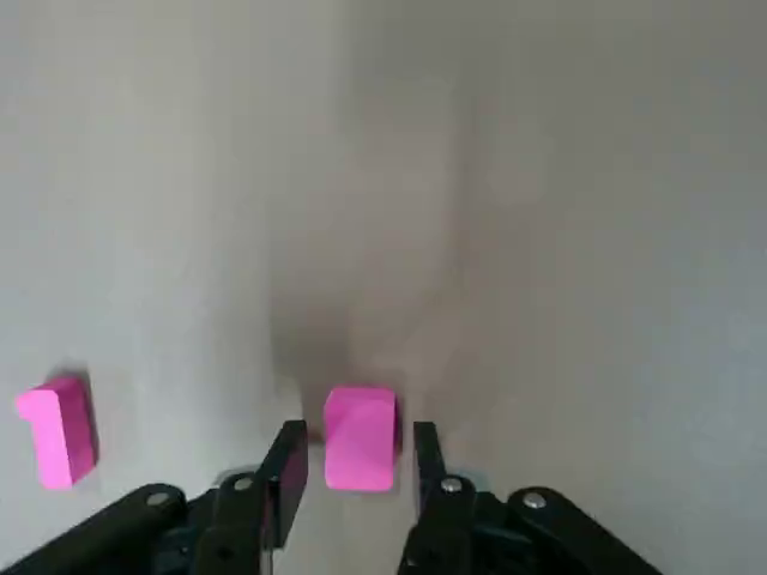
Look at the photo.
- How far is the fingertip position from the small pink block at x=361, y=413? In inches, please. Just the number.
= 0.4
